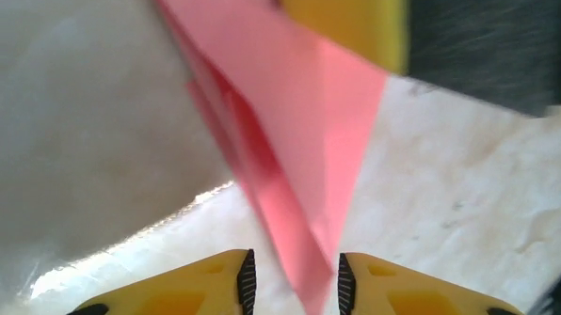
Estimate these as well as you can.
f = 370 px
Moving straight along its axis, the tool tip reaches the level of the paper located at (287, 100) after 4 centimeters.
Lining the jaws up with the paper requires a translation of 0 centimeters left and 3 centimeters up.
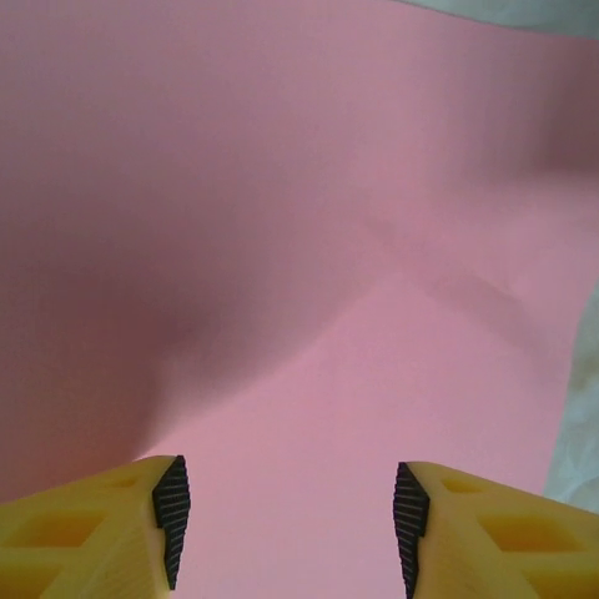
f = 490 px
Moving straight along its axis, the tool tip reaches the level of the pink sheet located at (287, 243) after 3 centimeters.
Lining the jaws up with the pink sheet requires a translation of 0 centimeters left and 4 centimeters up.
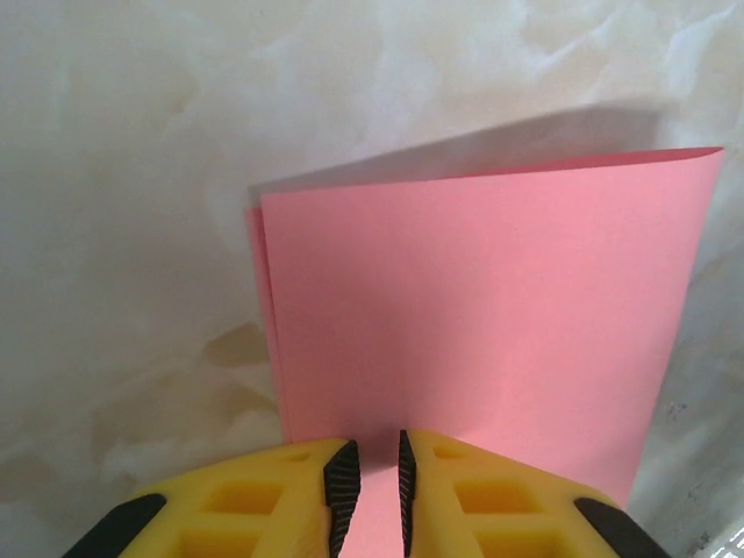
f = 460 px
Moving straight along its axis, the tool tip reaches the level of the paper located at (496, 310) after 1 centimeter.
Lining the jaws up with the paper requires a translation of 3 centimeters right and 3 centimeters up.
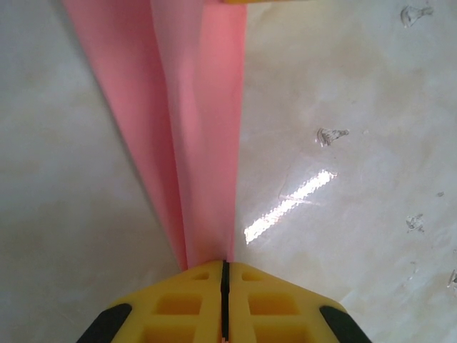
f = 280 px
Lining the jaws up with the salmon-pink paper sheet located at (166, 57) requires a translation of 2 centimeters left and 7 centimeters up.
